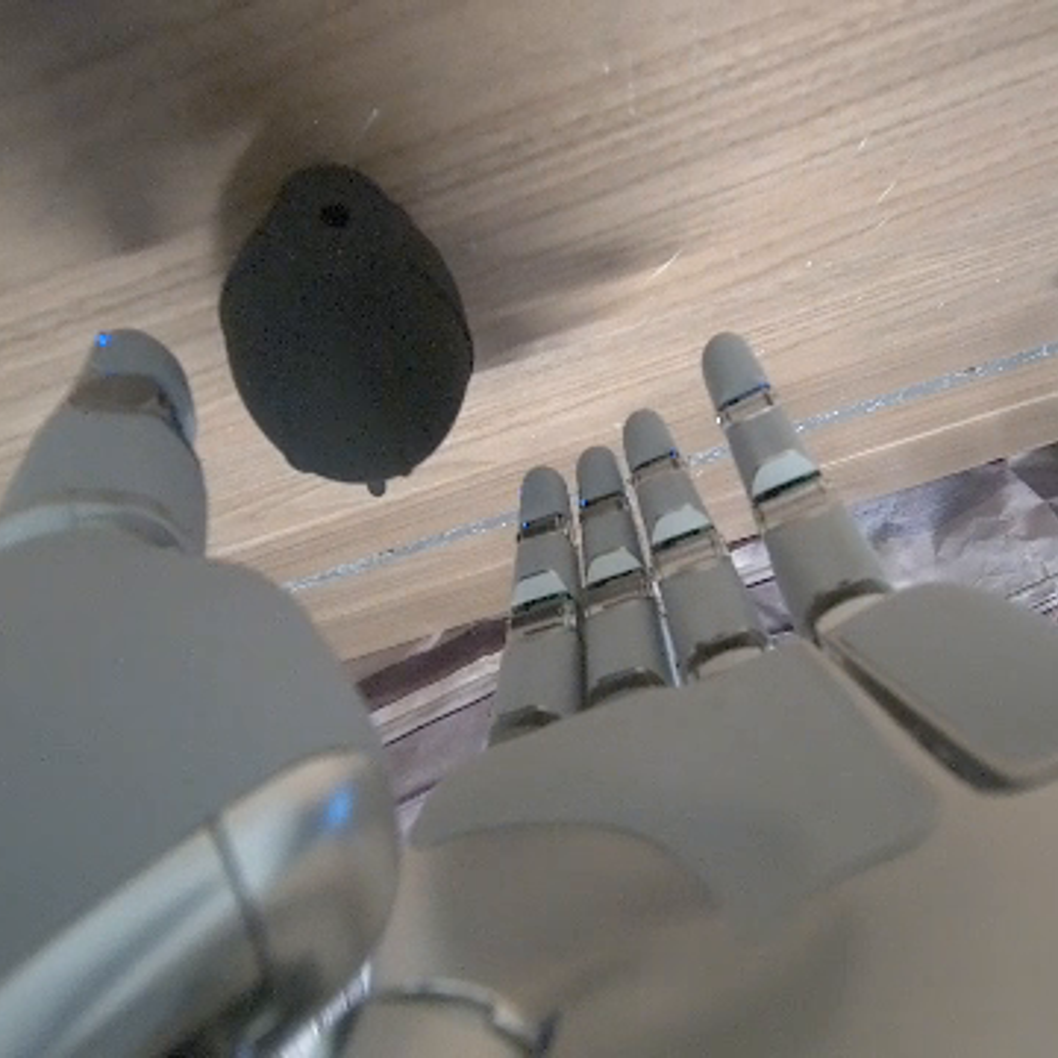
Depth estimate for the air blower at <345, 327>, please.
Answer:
It's roughly 12.8 cm from the lens.
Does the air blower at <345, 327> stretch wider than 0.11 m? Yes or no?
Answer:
No
